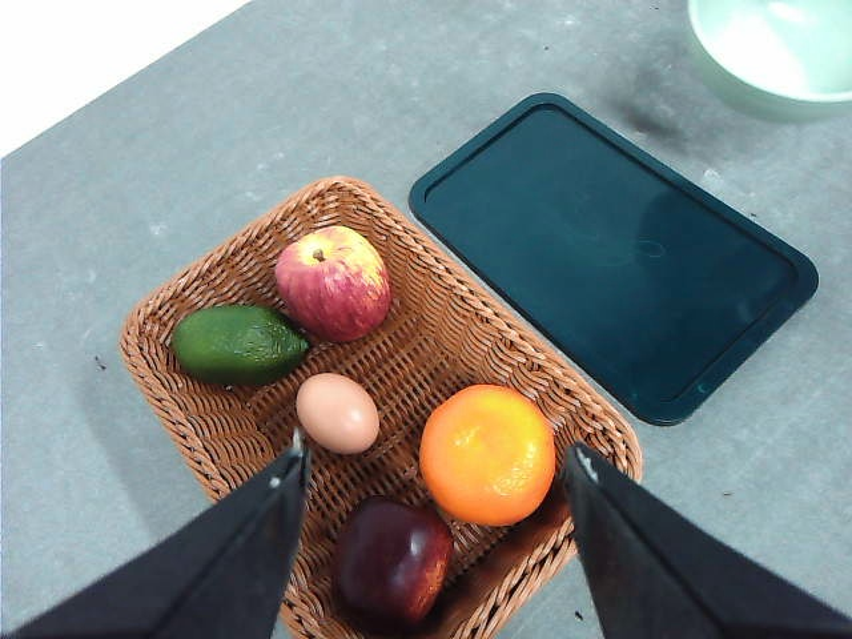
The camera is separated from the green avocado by 38.2 cm.
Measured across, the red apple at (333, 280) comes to 6.8 cm.
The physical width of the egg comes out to 4.9 cm.
